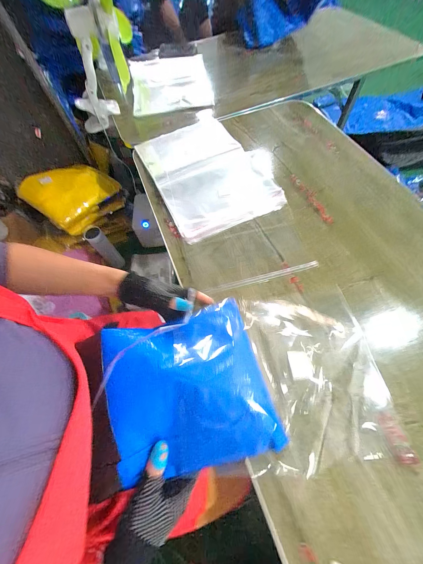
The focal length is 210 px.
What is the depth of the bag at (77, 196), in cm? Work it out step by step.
Endpoints: (18, 198), (123, 198)
Real size ≈ 39.2 cm
Apparent size = 123 - 18 = 105 px
Depth = focal length * real size / apparent size = 210 * 39.2 / 105 = 78.4 cm
